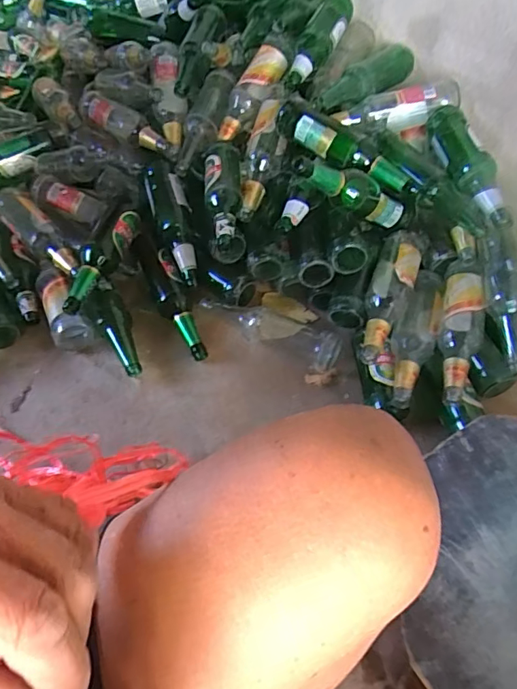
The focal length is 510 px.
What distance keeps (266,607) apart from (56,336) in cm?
78.2

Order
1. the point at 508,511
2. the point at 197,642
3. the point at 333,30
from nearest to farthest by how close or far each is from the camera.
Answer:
the point at 197,642 < the point at 508,511 < the point at 333,30

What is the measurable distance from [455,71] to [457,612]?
90.1 cm

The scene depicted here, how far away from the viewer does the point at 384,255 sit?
2.913 feet

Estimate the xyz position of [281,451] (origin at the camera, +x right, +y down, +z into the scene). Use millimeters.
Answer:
(12, 53, 251)

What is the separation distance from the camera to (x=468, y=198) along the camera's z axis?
33.96 inches

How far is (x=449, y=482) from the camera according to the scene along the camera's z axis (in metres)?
0.569

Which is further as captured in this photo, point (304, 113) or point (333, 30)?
point (333, 30)

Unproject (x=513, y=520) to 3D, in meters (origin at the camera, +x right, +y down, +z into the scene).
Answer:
(0.269, 0.186, 0.534)

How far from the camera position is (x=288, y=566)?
22.7 cm

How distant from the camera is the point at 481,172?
0.820 m

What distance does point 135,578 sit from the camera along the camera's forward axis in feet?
0.776

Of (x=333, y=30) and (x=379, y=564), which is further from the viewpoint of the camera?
(x=333, y=30)

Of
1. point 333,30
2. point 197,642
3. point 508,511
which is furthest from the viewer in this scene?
point 333,30

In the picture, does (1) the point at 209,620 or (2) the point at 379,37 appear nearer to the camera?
(1) the point at 209,620

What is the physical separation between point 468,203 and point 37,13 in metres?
1.325

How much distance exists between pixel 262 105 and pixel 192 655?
38.50 inches

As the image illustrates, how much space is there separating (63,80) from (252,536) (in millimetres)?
1389

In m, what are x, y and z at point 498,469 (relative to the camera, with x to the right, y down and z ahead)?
(0.274, 0.143, 0.575)

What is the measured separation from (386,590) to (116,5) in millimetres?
1465

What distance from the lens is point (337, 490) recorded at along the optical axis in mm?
235

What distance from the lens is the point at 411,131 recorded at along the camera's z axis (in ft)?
3.144

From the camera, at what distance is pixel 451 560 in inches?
19.95
